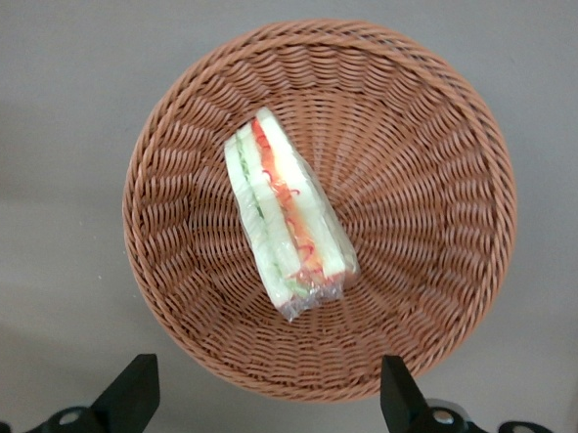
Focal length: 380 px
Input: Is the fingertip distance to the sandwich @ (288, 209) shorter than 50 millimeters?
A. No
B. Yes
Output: A.
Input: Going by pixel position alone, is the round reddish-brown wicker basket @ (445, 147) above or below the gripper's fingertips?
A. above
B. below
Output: A.
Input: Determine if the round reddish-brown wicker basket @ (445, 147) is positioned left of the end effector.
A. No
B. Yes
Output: A.
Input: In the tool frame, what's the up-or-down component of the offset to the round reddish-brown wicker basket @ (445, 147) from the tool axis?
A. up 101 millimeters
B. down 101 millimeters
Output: A.
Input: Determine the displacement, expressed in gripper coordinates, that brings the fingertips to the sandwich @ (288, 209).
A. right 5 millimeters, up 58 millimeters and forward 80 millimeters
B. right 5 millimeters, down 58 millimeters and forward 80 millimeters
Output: A.
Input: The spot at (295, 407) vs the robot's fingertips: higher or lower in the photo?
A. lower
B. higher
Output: A.
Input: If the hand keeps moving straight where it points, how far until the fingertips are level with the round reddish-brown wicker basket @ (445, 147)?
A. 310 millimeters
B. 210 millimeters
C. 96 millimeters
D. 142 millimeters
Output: D.
